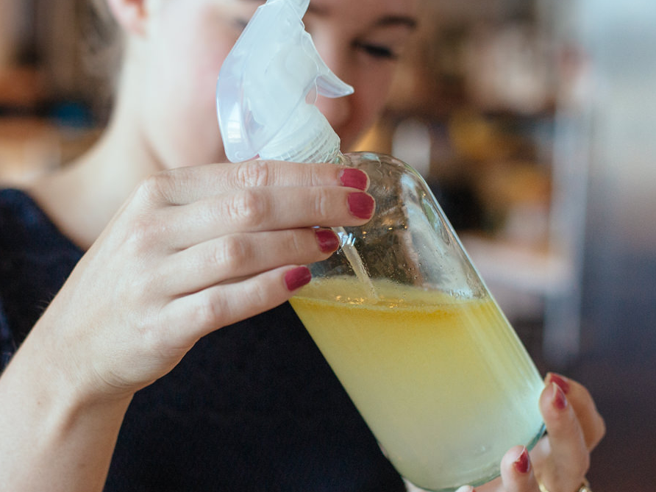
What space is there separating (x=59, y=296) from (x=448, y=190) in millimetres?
3960

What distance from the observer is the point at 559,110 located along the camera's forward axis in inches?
174

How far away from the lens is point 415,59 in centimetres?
470

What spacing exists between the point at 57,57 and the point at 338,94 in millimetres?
4162

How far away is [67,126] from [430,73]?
1591 mm

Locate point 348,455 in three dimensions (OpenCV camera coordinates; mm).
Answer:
(17, 181, 928)

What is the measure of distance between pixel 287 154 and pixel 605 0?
284cm

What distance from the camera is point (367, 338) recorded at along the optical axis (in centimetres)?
68

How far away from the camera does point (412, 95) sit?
4637 mm

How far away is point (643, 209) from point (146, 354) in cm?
269

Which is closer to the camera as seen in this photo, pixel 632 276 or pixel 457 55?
pixel 632 276

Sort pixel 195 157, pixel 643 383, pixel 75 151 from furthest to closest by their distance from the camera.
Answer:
pixel 75 151 → pixel 643 383 → pixel 195 157

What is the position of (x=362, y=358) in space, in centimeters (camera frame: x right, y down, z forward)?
(2, 7, 69)

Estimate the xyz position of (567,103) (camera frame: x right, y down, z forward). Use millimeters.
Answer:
(810, -483, 3725)

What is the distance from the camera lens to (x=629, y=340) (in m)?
3.08

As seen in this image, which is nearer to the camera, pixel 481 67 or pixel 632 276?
pixel 632 276

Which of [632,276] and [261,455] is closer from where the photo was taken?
[261,455]

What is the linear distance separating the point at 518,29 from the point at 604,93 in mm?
1683

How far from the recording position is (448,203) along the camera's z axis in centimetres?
445

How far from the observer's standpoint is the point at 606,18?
3242 millimetres

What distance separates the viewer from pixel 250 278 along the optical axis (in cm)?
56

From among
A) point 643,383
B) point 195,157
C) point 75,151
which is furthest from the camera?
point 75,151

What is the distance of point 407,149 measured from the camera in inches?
185
